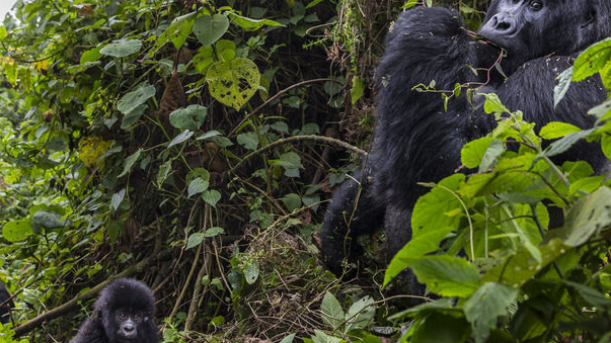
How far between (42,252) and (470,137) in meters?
2.51

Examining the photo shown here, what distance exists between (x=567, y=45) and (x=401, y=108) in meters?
0.64

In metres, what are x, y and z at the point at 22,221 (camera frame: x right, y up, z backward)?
(-1.56, -0.27, -3.48)

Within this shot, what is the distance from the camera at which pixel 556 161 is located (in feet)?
7.27

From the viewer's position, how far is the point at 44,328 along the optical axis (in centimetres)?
319

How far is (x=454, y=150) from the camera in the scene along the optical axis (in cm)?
224

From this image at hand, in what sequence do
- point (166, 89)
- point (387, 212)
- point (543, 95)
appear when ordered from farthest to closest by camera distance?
1. point (166, 89)
2. point (387, 212)
3. point (543, 95)

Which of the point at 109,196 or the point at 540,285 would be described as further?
the point at 109,196

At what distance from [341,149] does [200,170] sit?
794 millimetres

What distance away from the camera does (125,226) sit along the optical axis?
3.29 meters

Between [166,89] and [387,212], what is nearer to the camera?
[387,212]

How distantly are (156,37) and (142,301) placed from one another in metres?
1.27

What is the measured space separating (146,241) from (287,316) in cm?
106

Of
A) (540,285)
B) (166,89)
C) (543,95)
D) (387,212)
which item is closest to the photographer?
(540,285)

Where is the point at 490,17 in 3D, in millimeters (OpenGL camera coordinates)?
(728, 606, -2582)

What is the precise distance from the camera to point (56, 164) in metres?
3.72

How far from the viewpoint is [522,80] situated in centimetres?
223

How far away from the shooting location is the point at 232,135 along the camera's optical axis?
339 centimetres

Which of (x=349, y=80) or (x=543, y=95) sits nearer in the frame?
(x=543, y=95)

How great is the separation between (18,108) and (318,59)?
4962 millimetres

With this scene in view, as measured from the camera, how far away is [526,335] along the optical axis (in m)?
1.16

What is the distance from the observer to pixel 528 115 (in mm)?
2166

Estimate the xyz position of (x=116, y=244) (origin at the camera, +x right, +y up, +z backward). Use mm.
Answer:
(-1007, -388, -3380)
